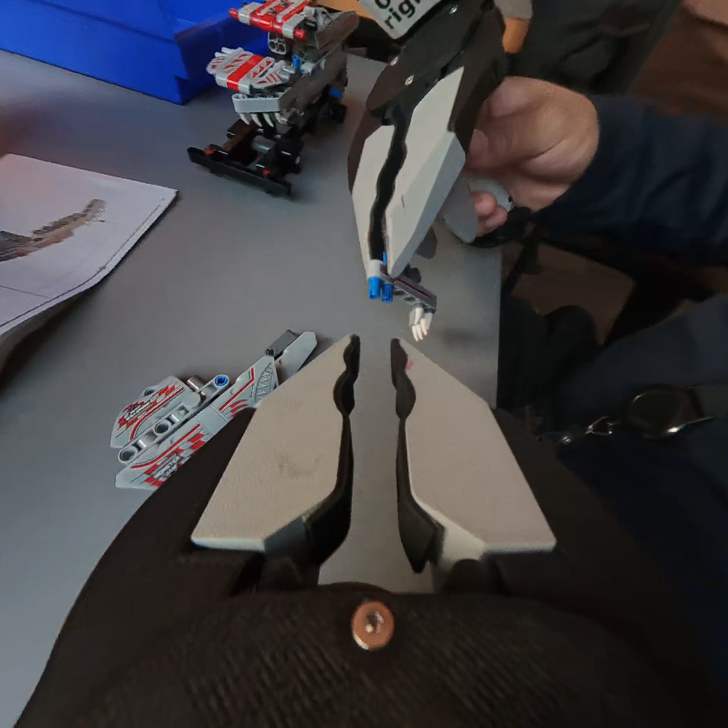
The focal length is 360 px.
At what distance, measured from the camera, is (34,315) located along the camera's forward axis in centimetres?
18.8

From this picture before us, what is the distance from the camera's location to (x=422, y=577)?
15.1cm

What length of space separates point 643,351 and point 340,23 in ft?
1.101

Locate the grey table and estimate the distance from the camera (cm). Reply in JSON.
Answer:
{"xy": [207, 241], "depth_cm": 25.5}

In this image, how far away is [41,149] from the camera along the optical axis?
0.957ft

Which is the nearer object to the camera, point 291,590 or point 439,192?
point 291,590

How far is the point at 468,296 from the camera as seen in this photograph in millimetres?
251

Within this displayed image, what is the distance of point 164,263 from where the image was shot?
0.239 m

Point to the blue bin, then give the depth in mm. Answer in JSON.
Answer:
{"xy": [86, 5], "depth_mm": 308}

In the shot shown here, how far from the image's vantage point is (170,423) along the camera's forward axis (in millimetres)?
164

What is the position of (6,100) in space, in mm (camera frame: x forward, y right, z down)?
(324, -301, -222)

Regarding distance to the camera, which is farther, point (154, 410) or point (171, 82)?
point (171, 82)

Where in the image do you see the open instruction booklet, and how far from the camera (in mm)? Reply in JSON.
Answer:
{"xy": [31, 241], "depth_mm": 236}

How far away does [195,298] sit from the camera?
8.88 inches

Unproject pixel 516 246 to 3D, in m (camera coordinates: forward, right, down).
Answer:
(1.309, 0.566, -0.426)

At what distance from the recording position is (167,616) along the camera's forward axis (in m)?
0.054

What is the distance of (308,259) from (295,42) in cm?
17.4

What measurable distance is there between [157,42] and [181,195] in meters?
0.145

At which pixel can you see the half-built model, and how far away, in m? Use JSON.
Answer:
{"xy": [277, 94], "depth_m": 0.251}

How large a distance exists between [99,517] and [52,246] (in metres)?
0.179

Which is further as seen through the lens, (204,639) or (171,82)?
(171,82)
